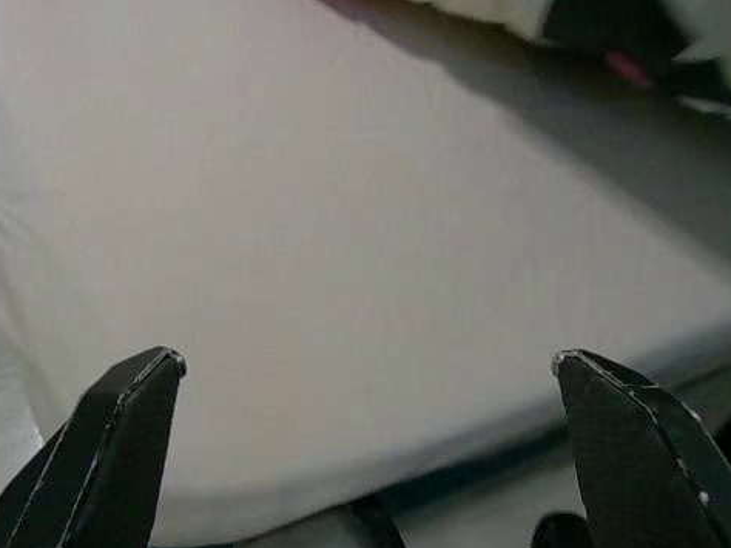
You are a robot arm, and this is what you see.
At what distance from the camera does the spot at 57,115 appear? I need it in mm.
Roughly 294 millimetres from the viewpoint.

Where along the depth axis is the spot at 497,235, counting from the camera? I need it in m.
That's 0.317 metres.

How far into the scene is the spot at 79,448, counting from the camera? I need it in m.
Maybe 0.074 metres.

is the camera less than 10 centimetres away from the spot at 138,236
No.

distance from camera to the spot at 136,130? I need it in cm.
The depth is 29.3 centimetres.

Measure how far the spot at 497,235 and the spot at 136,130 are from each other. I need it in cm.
About 18.1 centimetres.

